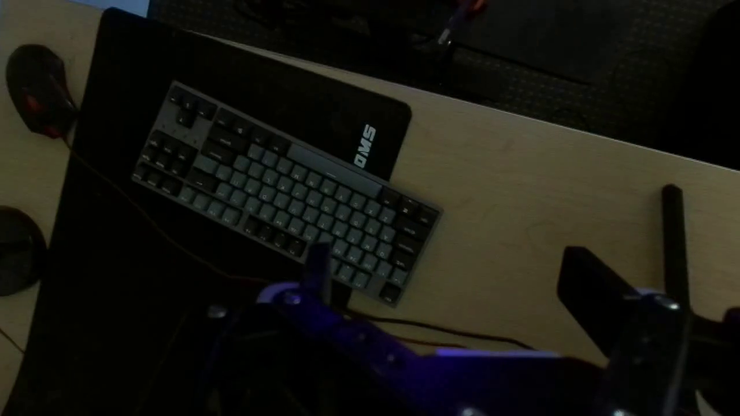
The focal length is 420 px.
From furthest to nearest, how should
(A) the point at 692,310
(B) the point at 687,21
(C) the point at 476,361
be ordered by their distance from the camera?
(B) the point at 687,21 > (A) the point at 692,310 > (C) the point at 476,361

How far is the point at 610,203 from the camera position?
1.641ft

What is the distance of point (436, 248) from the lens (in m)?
0.52

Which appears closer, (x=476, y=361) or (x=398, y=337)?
(x=476, y=361)

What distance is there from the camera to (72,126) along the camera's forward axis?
1.782 ft

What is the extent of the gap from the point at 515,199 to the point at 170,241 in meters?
0.43

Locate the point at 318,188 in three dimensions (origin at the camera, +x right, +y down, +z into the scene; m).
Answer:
(-0.065, -0.026, 0.508)

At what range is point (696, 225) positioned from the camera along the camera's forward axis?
492mm

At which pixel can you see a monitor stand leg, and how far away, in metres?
[673, 242], 0.482 metres

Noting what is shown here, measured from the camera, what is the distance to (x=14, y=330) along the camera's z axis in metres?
0.57

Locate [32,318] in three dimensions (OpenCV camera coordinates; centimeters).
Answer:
(-45.0, 14.4, 56.3)

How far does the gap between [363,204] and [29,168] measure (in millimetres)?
439

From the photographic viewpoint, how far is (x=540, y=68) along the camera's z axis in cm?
53.7

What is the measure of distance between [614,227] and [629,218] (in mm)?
19

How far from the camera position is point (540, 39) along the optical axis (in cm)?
53.2

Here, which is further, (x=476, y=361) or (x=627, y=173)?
(x=627, y=173)

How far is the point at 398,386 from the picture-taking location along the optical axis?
77 millimetres

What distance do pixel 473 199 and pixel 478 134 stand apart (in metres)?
0.08
